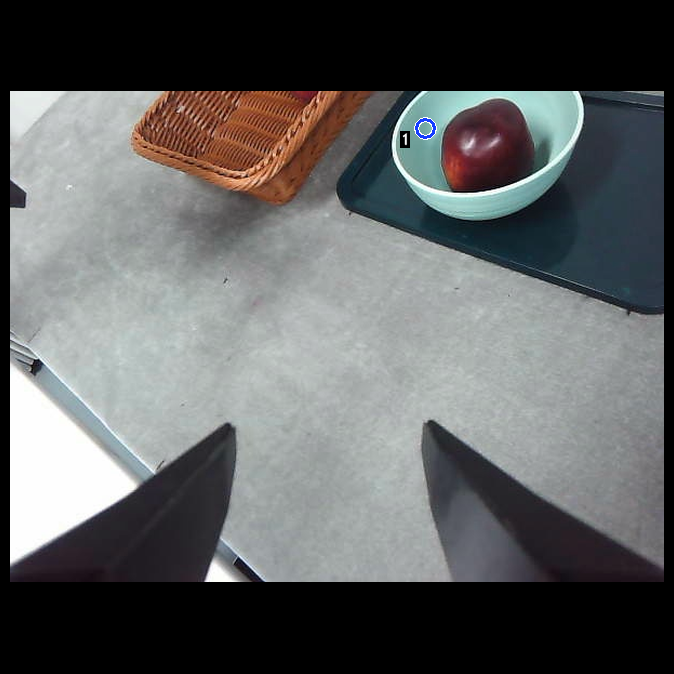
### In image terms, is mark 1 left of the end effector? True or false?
false

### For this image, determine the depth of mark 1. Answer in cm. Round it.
around 36 centimetres

